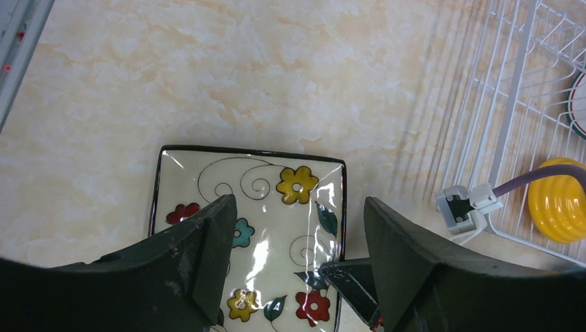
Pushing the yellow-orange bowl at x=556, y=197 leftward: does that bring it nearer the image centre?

yes

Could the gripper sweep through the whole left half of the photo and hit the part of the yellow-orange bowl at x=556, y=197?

no

